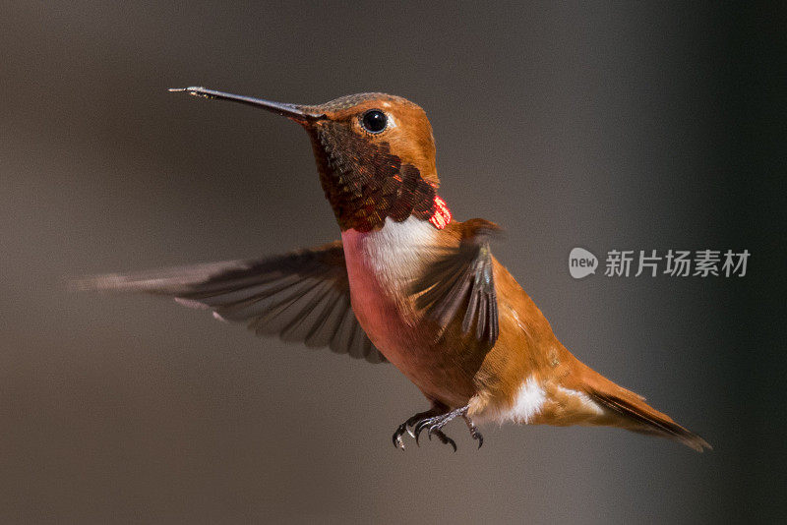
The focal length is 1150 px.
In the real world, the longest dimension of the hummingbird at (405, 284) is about 73 mm.
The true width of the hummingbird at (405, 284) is 20 mm.
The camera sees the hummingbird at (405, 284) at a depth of 129 mm.
